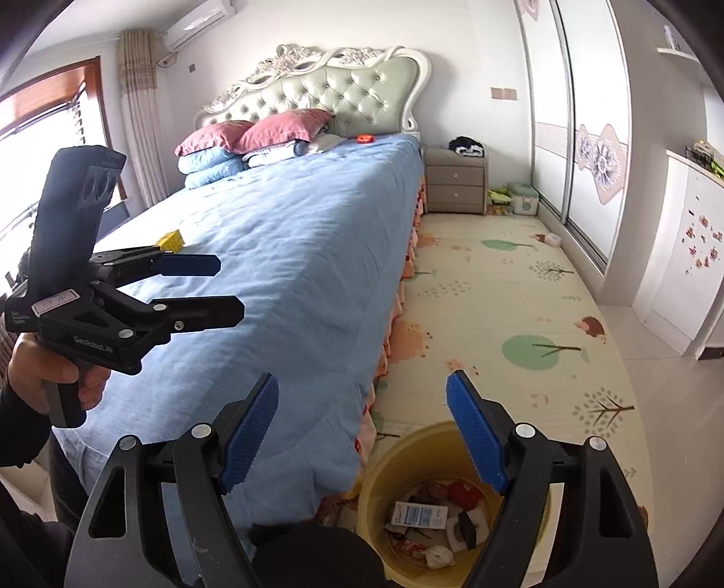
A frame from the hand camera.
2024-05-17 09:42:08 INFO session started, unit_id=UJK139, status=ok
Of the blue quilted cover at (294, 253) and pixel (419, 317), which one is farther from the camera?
pixel (419, 317)
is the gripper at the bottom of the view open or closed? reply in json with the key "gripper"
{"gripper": "open"}
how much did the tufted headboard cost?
i can't tell its price from a photo.
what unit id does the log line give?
it's UJK139
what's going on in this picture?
a bedroom with a big bed, a patterned floor mat and a bin with some trash in it, seen past an open gripper while a hand holds another gripper on the left.
